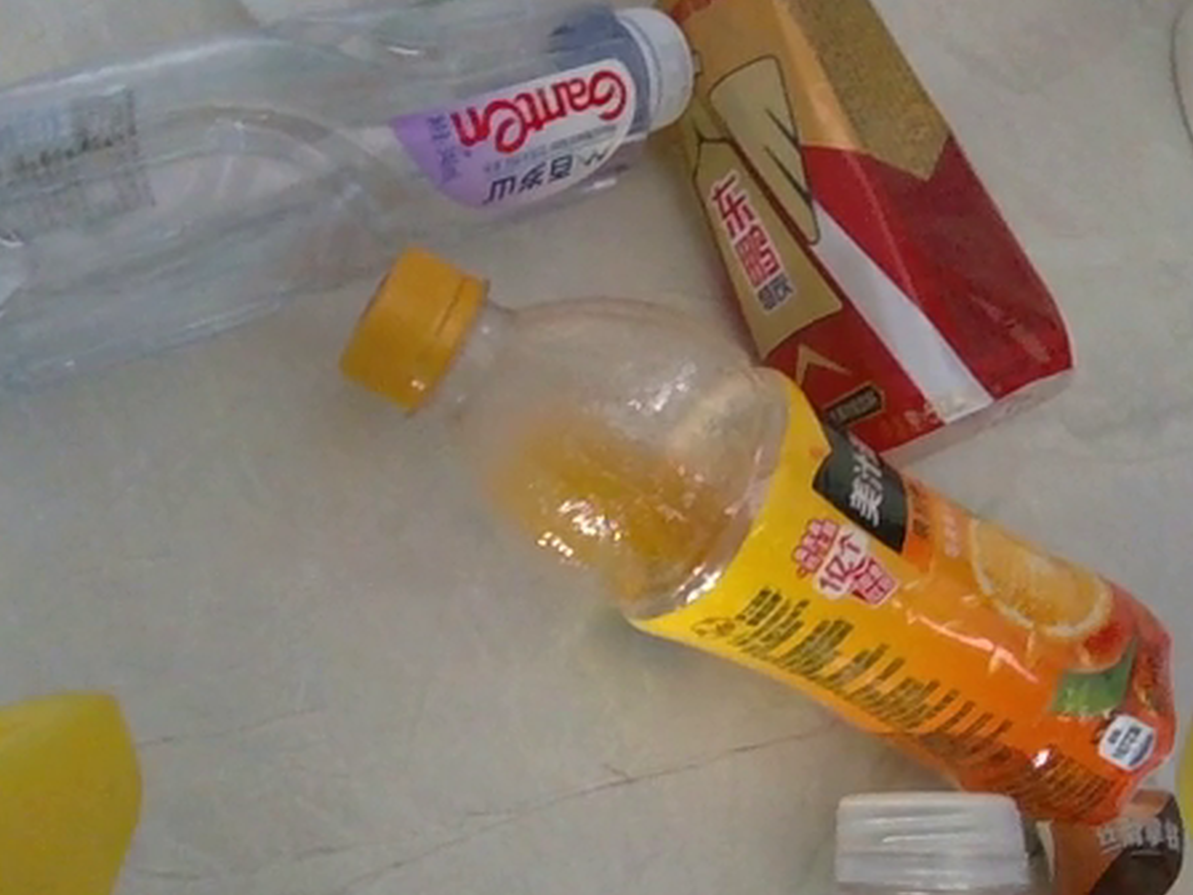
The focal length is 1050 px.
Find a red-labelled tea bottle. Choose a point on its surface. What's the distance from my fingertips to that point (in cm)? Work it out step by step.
Where the fingertips would meet: at (656, 748), depth ≈ 9.3 cm
Red-labelled tea bottle: at (837, 190), depth ≈ 25.4 cm
Forward = object depth − fingertip depth = 25.4 − 9.3 = 16.1 cm
Right of the fingertips ≈ 4.5 cm
Down from the fingertips ≈ -7.4 cm
Total distance = √(forward² + right² + down²) = √(16.1² + 4.5² + (-7.4)²) = 18.3 cm
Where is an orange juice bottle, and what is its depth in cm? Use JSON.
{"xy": [877, 603], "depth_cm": 21.5}
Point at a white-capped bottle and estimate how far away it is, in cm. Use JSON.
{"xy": [930, 869], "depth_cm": 21.6}
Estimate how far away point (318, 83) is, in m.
0.198
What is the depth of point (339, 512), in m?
0.222
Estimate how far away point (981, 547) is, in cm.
23.0
